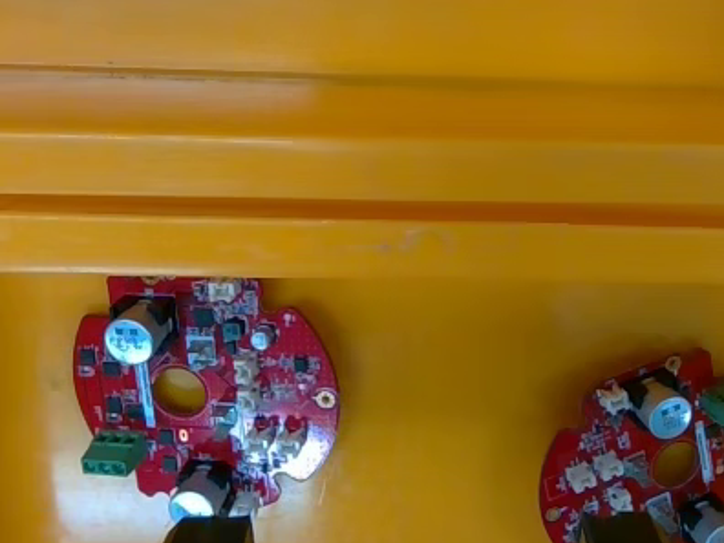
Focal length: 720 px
Dragging the green connector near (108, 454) to the right in the image: away from the centre or toward the centre?
(A) toward the centre
(B) away from the centre
A
If the wrist turned the camera away from the green connector, would it be turning right or left?
(A) left
(B) right
B
